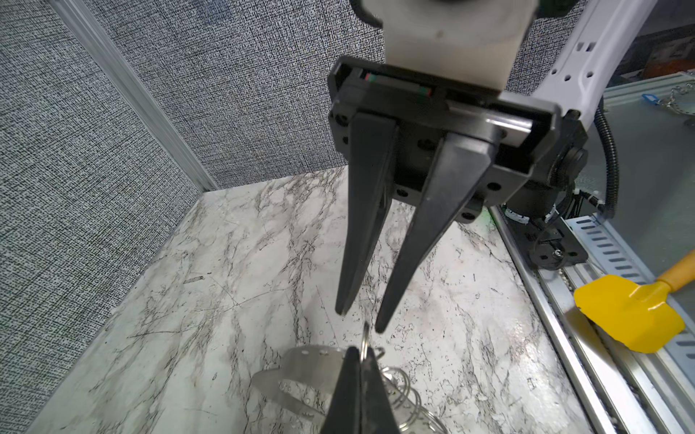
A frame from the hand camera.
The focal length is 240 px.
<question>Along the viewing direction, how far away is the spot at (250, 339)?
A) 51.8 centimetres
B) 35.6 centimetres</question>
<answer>B) 35.6 centimetres</answer>
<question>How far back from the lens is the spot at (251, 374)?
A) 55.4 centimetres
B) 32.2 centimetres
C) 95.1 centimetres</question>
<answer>B) 32.2 centimetres</answer>
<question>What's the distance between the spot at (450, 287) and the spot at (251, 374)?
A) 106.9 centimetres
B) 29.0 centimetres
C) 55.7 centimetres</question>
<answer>B) 29.0 centimetres</answer>
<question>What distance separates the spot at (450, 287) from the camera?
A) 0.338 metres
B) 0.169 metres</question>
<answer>A) 0.338 metres</answer>
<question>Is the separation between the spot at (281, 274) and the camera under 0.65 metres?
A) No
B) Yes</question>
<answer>B) Yes</answer>
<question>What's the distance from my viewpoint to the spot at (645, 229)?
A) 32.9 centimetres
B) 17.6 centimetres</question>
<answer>A) 32.9 centimetres</answer>
